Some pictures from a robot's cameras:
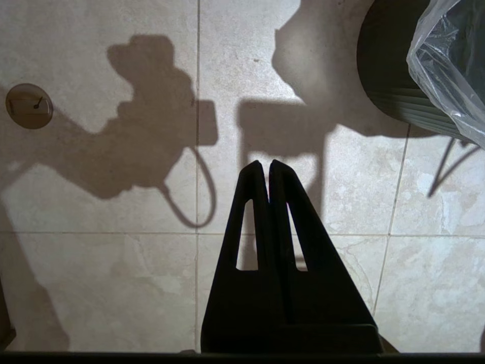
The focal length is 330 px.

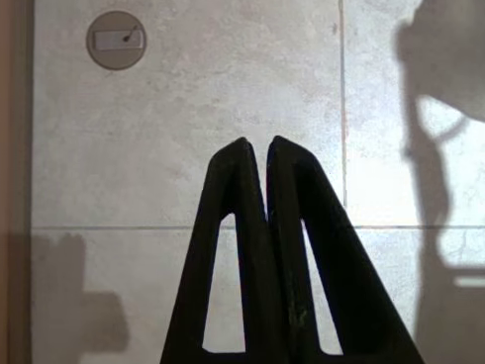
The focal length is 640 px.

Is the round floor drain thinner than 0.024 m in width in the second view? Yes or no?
no

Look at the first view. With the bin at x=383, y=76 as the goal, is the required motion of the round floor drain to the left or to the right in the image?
right

